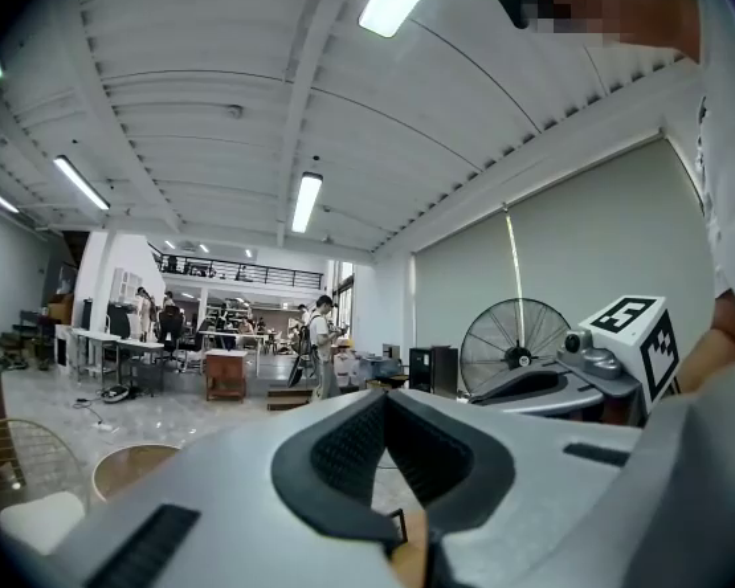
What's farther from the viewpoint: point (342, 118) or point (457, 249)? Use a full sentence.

Of point (342, 118) and point (457, 249), the one farther from the camera is point (457, 249).

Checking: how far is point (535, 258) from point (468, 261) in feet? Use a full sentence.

The distance from point (535, 258) to point (468, 261) is 2.8 feet.

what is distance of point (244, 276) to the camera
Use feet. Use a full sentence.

The distance between the camera and point (244, 276) comes out to 16.3 feet.

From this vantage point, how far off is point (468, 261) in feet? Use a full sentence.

Point (468, 261) appears at a camera distance of 7.7 feet.

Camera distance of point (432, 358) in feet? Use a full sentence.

Judging by eye, point (432, 358) is 6.3 feet from the camera.

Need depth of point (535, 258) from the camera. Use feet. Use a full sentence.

Point (535, 258) is at a depth of 5.1 feet.

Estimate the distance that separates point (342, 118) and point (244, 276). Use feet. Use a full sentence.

A straight line from point (342, 118) to point (244, 276) would be 15.9 feet long.

